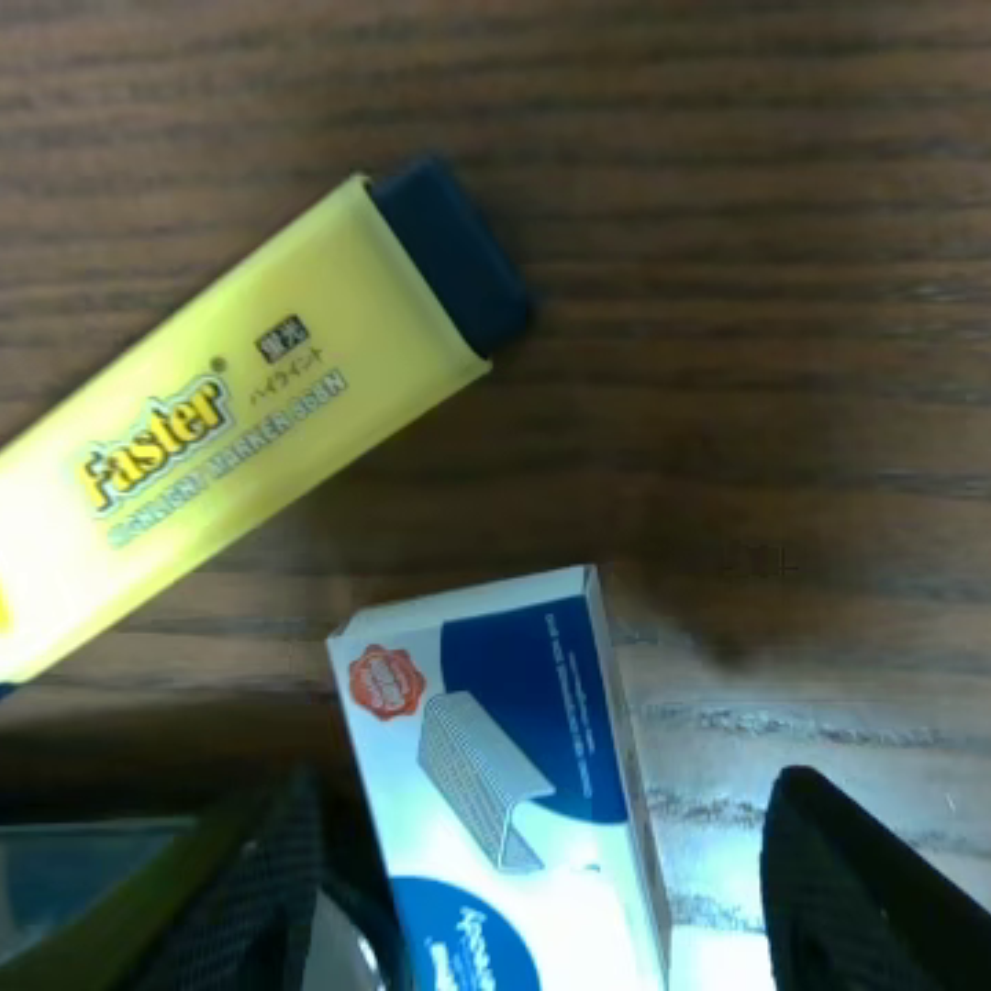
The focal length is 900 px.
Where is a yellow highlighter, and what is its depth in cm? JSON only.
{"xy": [350, 326], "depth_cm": 9.6}
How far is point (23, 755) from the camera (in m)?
0.13
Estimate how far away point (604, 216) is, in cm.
10.5
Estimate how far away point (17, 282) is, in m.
0.12
